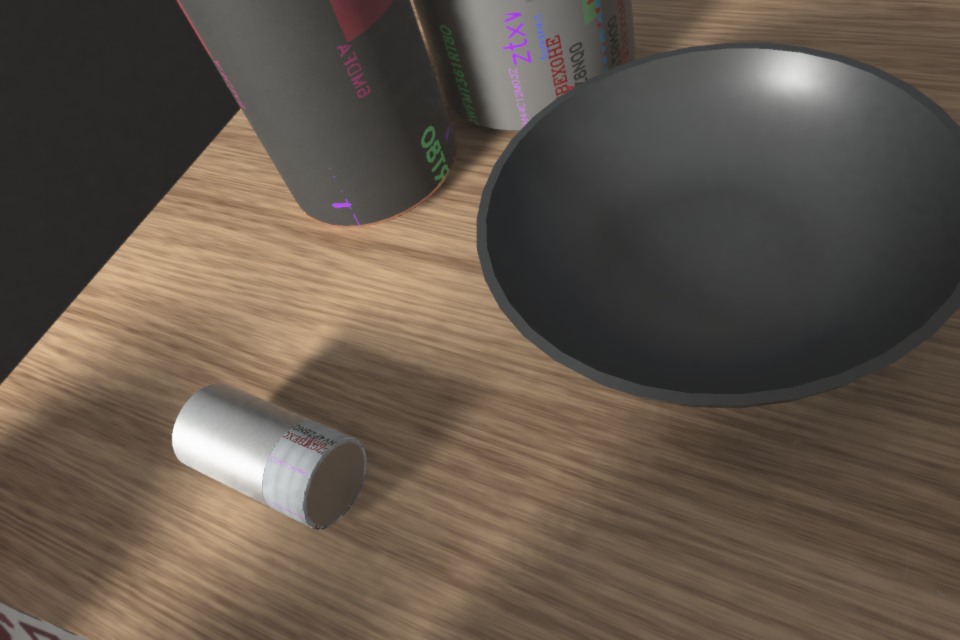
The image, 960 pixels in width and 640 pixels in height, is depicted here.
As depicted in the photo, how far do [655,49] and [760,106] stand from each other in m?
0.071

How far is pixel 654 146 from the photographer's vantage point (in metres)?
0.260

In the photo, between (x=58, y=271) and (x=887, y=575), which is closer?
(x=887, y=575)

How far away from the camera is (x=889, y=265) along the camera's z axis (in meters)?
0.212

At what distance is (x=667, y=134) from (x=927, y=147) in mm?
77

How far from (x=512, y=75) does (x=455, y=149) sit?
3.6cm

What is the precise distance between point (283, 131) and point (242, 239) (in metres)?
0.064

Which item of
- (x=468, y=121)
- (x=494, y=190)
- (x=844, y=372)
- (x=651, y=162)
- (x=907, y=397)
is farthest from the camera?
(x=468, y=121)

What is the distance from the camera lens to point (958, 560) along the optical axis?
17.5 cm

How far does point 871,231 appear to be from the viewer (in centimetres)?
22.3

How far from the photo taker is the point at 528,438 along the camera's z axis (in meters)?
0.219

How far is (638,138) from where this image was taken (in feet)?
0.855

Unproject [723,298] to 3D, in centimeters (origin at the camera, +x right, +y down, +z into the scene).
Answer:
(7.1, -0.6, 22.6)

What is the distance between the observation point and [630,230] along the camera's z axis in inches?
9.82

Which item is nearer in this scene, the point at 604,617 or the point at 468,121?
the point at 604,617

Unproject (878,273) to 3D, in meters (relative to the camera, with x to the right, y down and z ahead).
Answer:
(0.110, -0.013, 0.213)

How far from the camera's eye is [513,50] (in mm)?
260

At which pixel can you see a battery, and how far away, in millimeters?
(270,454), 205 millimeters
